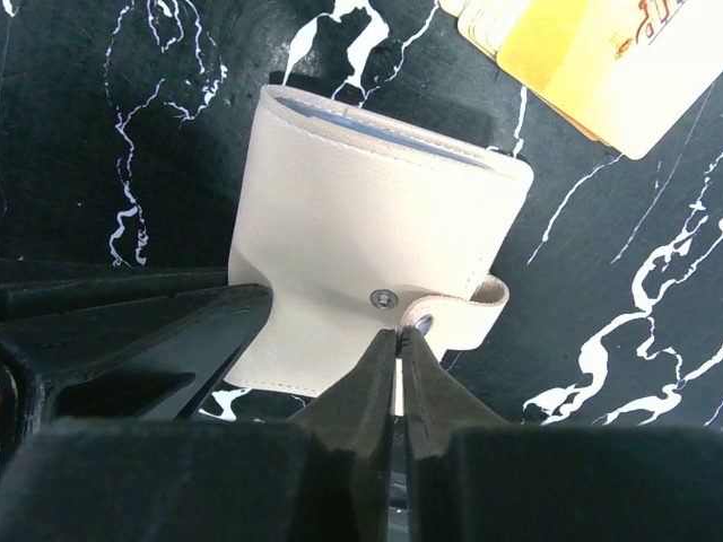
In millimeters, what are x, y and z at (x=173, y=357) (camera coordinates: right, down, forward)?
(-46, 21, 125)

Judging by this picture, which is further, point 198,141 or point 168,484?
point 198,141

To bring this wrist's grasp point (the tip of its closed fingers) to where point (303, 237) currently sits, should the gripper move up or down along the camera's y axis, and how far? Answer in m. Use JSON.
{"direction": "up", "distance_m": 0.030}

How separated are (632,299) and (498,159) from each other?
84mm

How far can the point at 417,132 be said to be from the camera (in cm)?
13.0

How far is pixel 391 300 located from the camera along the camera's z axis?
15.5cm

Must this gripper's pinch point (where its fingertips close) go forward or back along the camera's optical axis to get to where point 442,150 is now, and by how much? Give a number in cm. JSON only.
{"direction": "back", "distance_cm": 1.9}

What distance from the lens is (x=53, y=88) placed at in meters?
0.137

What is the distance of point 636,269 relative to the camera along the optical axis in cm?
16.4

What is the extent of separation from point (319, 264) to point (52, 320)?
0.068m

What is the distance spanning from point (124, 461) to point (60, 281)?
0.355 feet

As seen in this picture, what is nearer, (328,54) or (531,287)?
(328,54)

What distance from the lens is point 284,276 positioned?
15.4 centimetres

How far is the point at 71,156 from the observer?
0.486 feet

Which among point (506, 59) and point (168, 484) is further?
point (506, 59)

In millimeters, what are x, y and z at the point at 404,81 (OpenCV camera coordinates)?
(12, -51, 132)

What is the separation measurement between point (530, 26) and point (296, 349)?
0.120 m

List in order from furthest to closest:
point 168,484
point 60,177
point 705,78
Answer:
1. point 60,177
2. point 705,78
3. point 168,484

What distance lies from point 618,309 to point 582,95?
87 millimetres

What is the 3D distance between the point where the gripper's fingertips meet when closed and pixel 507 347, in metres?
0.061

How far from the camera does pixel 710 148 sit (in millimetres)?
138

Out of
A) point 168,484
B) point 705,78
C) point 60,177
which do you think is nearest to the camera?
point 168,484

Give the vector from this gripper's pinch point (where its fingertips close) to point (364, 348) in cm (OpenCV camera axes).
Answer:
(-1.0, 0.6, 1.9)

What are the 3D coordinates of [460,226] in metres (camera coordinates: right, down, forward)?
(0.029, -0.013, 0.139)

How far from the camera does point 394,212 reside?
137 millimetres

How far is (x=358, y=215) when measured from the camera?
5.45 inches

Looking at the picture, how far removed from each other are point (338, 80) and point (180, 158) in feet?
0.170
